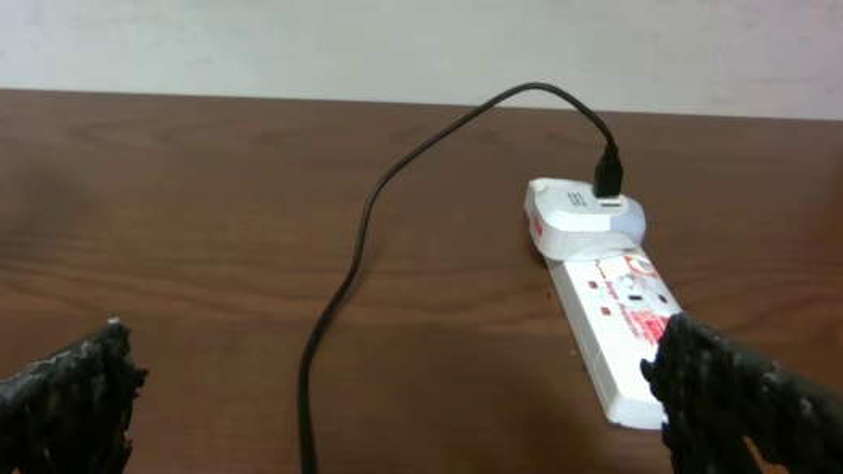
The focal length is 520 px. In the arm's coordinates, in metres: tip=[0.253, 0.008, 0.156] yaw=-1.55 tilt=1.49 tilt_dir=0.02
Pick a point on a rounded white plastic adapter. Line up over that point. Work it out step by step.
Rounded white plastic adapter: pixel (579, 210)
Going straight down, the gripper lands: below the image
Error right in the image ≈ 0.123 m
Error up in the image ≈ 0.214 m
Image right, in the arm's axes = (cos(yaw), sin(yaw)) = (cos(-1.55), sin(-1.55)) = (0.021, -1.000)
Image up, in the arm's axes = (-sin(yaw), cos(yaw)) = (1.000, 0.021)
Move = error right · image right + error up · image up = 0.123 · (0.021, -1.000) + 0.214 · (1.000, 0.021) = (0.217, -0.119) m
Goal = tip + move = (0.253, 0.008) + (0.217, -0.119) = (0.470, -0.111) m
Distance to move = √(0.217² + (-0.119)²) = 0.247 m
Lined up to begin with (within 0.02 m)? 0.247 ≥ 0.02, so no
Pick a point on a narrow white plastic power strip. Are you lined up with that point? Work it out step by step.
Narrow white plastic power strip: pixel (621, 322)
Going straight down, the gripper lands: below the image
Error right in the image ≈ 0.132 m
Error up in the image ≈ 0.149 m
Image right, in the arm's axes = (cos(yaw), sin(yaw)) = (cos(-1.55), sin(-1.55)) = (0.021, -1.000)
Image up, in the arm's axes = (-sin(yaw), cos(yaw)) = (1.000, 0.021)
Move = error right · image right + error up · image up = 0.132 · (0.021, -1.000) + 0.149 · (1.000, 0.021) = (0.152, -0.129) m
Goal = tip + move = (0.253, 0.008) + (0.152, -0.129) = (0.405, -0.121) m
Distance to move = √(0.152² + (-0.129)²) = 0.199 m
Lined up (within 0.02 m)? 0.199 ≥ 0.02, so no
